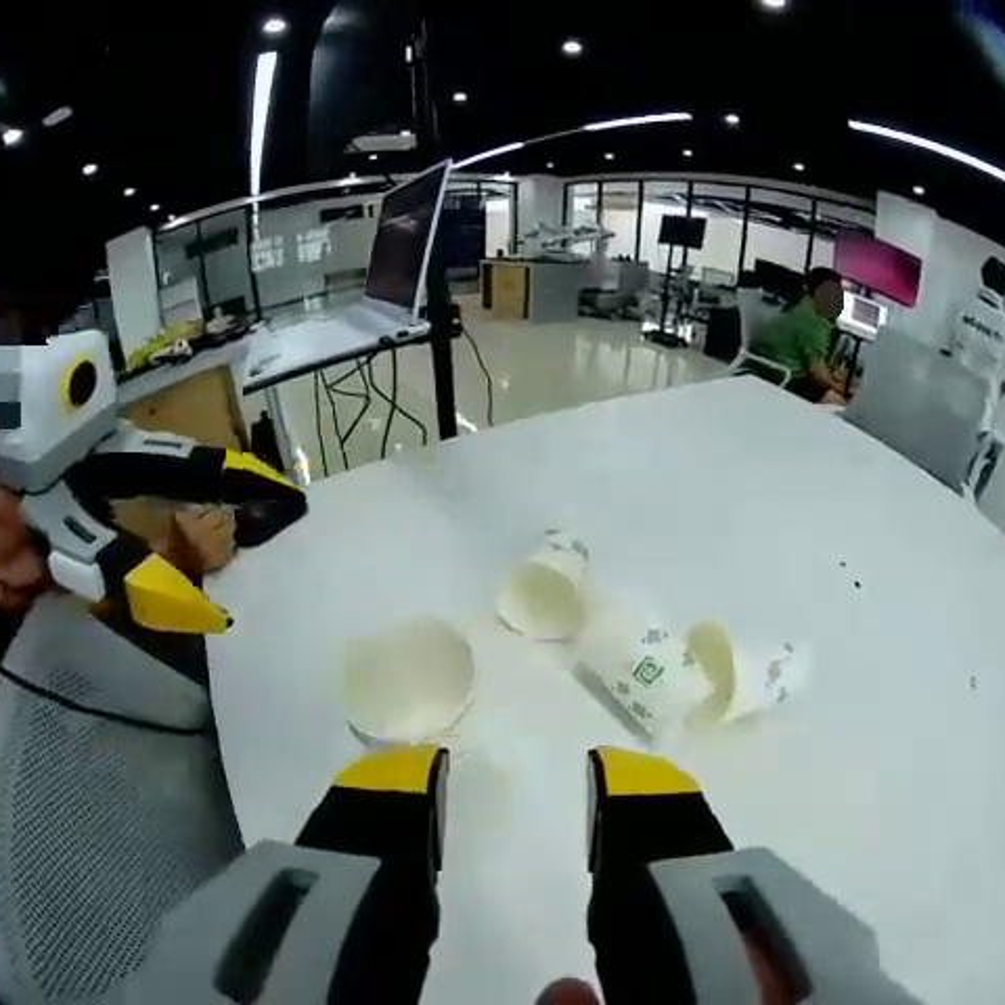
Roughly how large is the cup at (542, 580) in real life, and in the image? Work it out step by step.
Physical span: about 8.3 cm
Endpoints: (539, 639), (546, 537)
Span in pixels = sqrt((546 - 539)^2 + (639 - 537)^2) = 102 px
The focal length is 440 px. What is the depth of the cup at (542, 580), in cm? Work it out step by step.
Depth = focal length * physical span / span in pixels = 440 * 8.3 / 102 = 35.8 cm
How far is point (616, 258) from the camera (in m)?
4.525
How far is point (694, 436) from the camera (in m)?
0.647
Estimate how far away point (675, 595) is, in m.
0.377
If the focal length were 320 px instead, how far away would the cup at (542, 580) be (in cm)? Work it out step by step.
Depth = focal length * physical span / span in pixels = 320 * 8.3 / 102 = 26.0 cm
